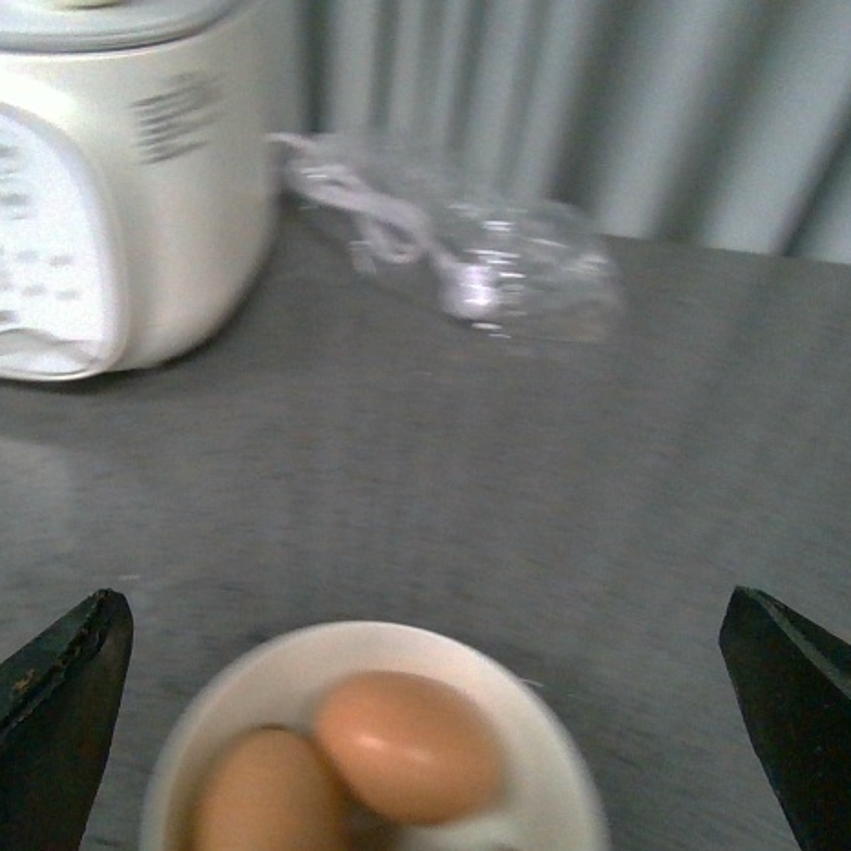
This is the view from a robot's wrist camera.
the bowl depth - 8.0 inches
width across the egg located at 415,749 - 1.7 inches
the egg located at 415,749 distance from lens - 8.2 inches
